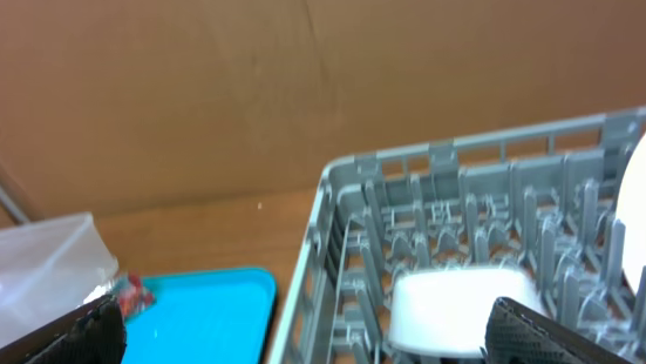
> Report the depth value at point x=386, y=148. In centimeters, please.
62.2
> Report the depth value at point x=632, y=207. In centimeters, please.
33.7
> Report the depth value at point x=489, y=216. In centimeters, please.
45.2
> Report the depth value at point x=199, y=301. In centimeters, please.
49.6
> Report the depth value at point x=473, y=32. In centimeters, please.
50.8
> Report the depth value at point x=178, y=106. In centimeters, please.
64.1
